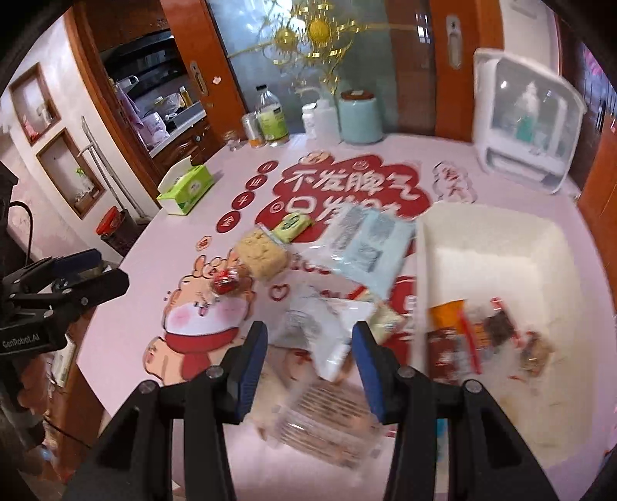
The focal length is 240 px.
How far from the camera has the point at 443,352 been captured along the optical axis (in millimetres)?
212

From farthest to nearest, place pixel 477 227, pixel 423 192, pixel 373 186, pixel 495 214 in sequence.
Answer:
pixel 373 186 → pixel 423 192 → pixel 477 227 → pixel 495 214

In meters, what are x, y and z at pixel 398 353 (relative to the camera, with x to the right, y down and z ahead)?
(0.105, 0.103, 0.249)

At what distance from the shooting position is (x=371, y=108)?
459 millimetres

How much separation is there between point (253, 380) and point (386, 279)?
23.4 centimetres

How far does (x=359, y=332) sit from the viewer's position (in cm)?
10.8

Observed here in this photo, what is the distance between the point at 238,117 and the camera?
2.181ft

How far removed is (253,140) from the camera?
64.0 centimetres

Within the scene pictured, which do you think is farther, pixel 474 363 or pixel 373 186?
pixel 373 186

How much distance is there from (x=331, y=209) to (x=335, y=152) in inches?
8.76

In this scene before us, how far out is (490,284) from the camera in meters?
0.261

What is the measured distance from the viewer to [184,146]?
1.297 metres

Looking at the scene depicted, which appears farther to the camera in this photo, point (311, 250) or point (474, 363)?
point (311, 250)

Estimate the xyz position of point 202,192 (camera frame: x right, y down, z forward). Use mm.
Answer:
(-276, -187, 545)

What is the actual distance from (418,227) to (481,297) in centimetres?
14.0

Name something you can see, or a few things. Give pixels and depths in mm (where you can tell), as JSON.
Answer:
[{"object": "clear cracker pack", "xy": [328, 420]}, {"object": "white packet", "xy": [319, 328], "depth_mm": 238}, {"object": "white bin", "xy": [497, 246], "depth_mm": 270}]

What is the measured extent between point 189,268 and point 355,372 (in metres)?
0.344

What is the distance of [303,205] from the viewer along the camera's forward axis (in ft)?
1.434
